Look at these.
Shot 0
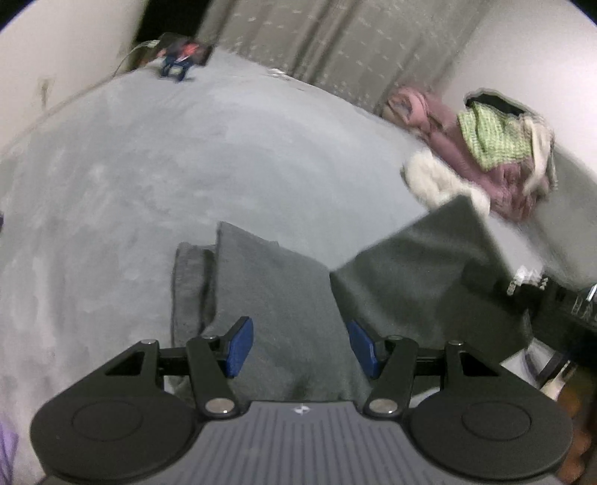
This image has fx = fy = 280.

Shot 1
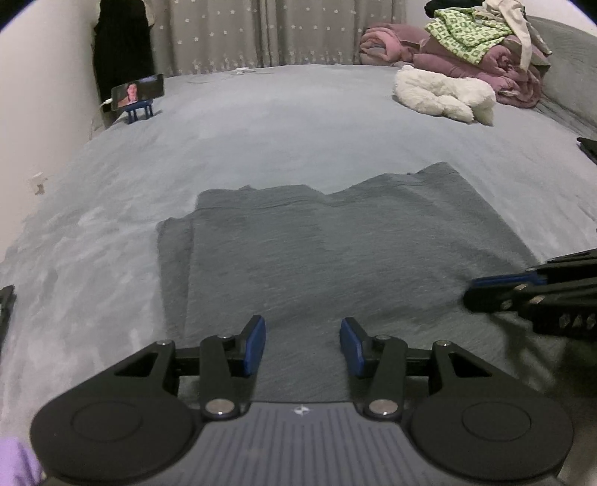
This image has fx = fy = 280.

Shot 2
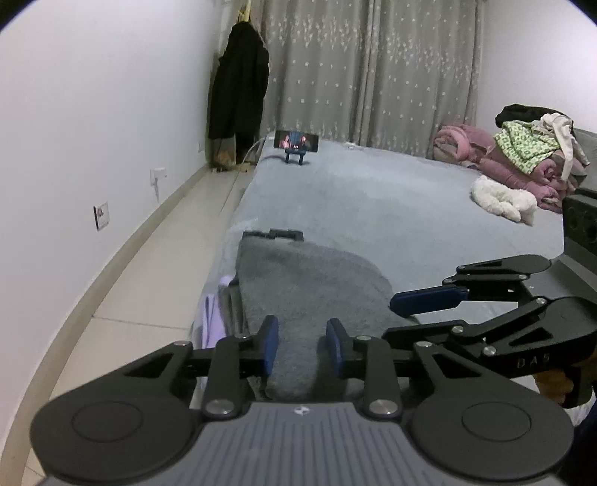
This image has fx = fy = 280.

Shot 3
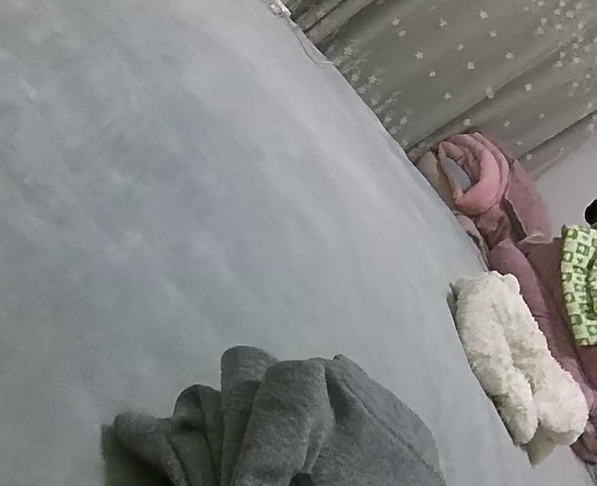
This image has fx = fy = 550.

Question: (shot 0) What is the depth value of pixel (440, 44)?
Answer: Roughly 176.8 cm.

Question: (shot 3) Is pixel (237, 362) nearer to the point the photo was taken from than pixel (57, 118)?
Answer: Yep

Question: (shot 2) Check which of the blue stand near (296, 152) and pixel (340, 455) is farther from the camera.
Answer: The blue stand near (296, 152).

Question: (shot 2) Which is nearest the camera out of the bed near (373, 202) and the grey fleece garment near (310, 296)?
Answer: The grey fleece garment, it seems.

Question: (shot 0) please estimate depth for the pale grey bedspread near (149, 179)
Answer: Close to 26.0 cm.

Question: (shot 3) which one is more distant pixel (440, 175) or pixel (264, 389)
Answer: Pixel (440, 175) sits farther back.

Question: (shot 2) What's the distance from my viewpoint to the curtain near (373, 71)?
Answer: That's 208.0 cm.

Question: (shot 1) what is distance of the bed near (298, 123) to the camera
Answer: The depth is 43.3 cm.

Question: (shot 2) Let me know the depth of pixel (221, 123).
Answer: Somewhere near 202.4 cm.

